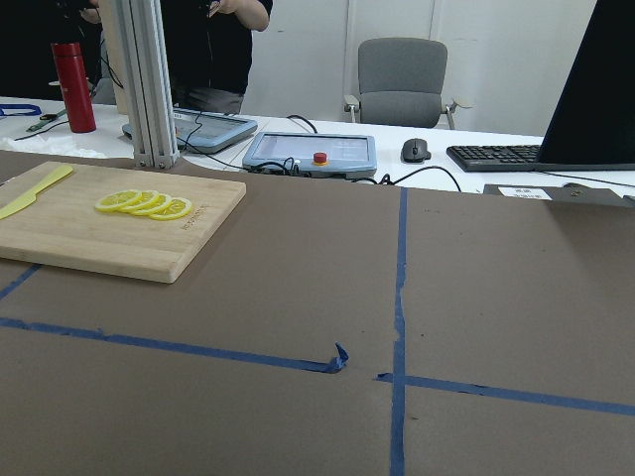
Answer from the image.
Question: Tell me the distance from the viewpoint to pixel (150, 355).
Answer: 39.5 cm

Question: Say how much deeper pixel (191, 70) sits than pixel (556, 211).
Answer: 97.3 cm

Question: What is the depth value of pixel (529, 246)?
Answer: 57.5 cm

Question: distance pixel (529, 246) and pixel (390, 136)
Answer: 75.3 cm

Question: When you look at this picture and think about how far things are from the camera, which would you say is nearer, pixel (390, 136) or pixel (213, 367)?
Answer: pixel (213, 367)

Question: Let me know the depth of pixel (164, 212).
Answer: 57.5 cm

